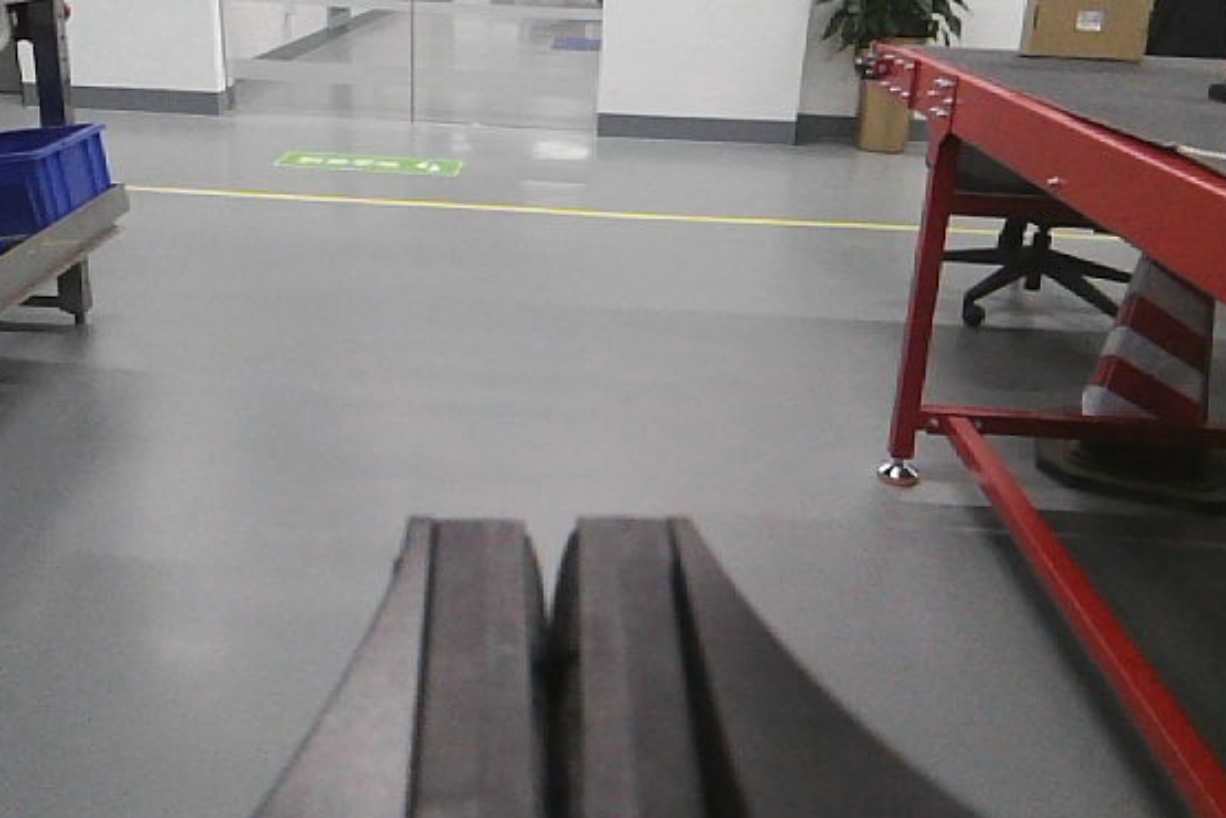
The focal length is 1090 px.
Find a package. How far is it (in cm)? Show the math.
Location: (1076, 16)
Opposite edges: (1025, 15), (1147, 22)
Size in pixels = sqrt((1147 - 1025)^2 + (22 - 15)^2) = 122 px
Real size: about 23.9 cm
Depth = focal length * real size / size in pixels = 1090 * 23.9 / 122 = 213.5 cm
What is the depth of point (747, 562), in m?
1.816
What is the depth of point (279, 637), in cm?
158.1
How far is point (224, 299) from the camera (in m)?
2.888
